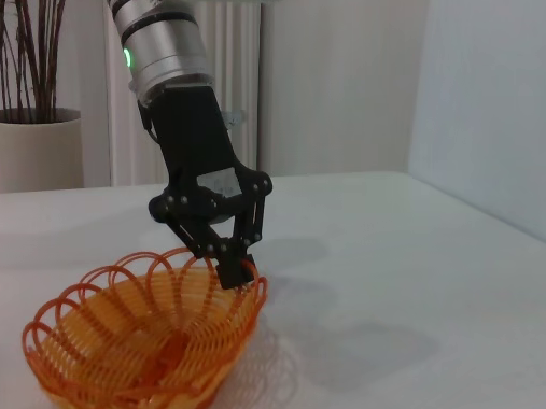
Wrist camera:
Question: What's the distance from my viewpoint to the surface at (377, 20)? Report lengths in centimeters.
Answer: Around 106.7 cm

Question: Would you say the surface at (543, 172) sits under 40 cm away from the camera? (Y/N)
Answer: N

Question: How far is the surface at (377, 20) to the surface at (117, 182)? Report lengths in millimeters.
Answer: Around 832 mm

